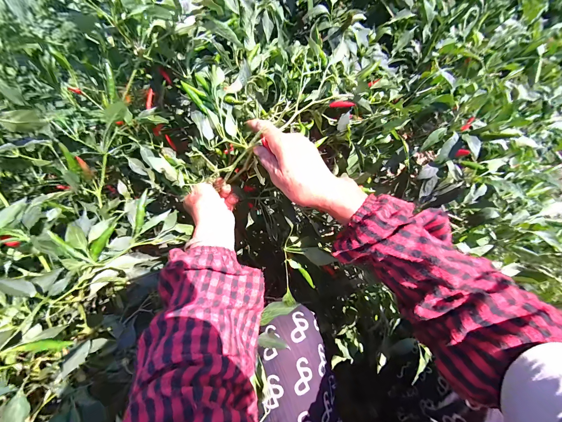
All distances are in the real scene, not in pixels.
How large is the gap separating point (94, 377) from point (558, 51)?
0.800 m

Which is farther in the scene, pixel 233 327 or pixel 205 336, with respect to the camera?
pixel 233 327

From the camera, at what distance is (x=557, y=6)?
23.97 inches

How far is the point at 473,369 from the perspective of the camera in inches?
8.67

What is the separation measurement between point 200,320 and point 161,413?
74mm

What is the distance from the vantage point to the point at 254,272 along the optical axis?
0.299 m

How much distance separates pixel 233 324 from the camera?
11.08 inches

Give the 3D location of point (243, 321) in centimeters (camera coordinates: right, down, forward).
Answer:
(-4.5, 13.2, 30.1)

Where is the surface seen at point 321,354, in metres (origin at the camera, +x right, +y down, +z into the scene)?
(0.057, 0.200, 0.350)

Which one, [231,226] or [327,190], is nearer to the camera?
[327,190]

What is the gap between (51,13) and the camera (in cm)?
31.9

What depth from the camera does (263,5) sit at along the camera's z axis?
15.33 inches

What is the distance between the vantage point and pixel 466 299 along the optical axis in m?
0.233

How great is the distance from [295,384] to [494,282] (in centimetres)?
24.7

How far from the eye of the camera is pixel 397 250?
0.251 meters

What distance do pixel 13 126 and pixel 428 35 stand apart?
1.871 ft

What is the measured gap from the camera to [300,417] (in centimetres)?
30.6

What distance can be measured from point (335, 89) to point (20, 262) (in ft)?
1.549

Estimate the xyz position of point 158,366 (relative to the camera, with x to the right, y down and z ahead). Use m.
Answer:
(-0.106, 0.135, 0.218)

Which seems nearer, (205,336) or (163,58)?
(205,336)

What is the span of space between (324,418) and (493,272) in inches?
10.49

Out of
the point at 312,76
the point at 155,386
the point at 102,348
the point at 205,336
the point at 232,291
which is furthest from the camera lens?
the point at 312,76

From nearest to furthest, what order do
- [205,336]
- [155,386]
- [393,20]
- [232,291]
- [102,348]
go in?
[155,386] → [205,336] → [232,291] → [102,348] → [393,20]
